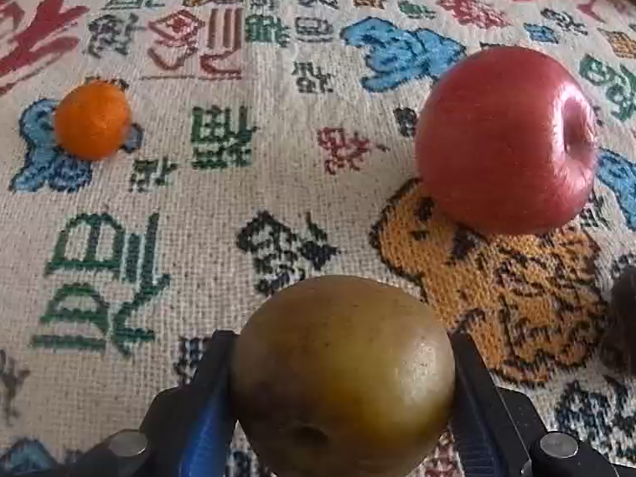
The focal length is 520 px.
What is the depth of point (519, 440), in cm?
7.4
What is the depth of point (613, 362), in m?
0.161
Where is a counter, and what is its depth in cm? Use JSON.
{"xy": [179, 77], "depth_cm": 22.6}
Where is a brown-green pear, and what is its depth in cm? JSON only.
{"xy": [344, 385], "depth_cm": 8.5}
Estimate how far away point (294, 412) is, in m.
0.087
